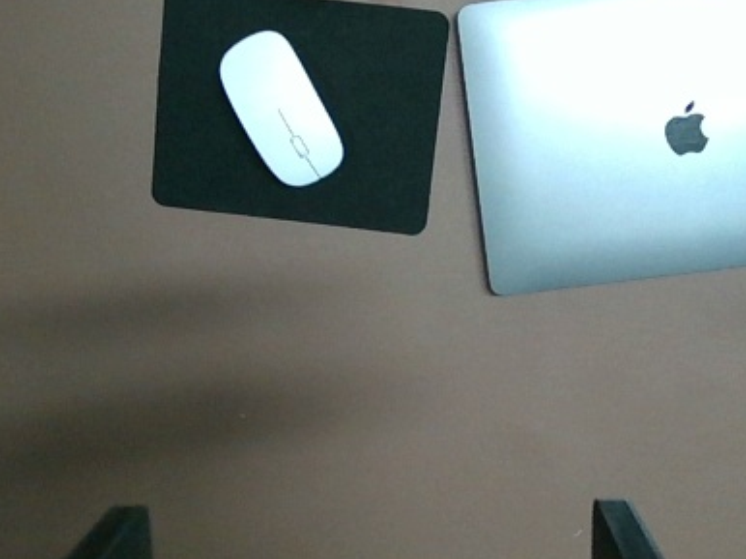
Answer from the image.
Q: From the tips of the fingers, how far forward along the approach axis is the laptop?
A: 384 mm
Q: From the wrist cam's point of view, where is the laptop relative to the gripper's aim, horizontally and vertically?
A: right by 197 mm, up by 111 mm
